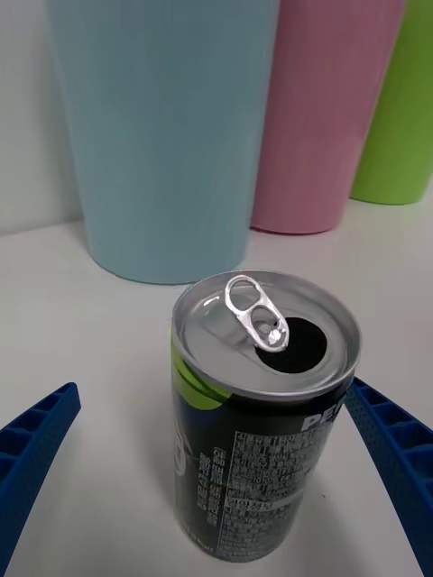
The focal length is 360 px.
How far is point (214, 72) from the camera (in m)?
0.21
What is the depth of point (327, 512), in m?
0.15
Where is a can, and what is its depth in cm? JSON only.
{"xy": [261, 415], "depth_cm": 8.3}
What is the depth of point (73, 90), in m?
0.23
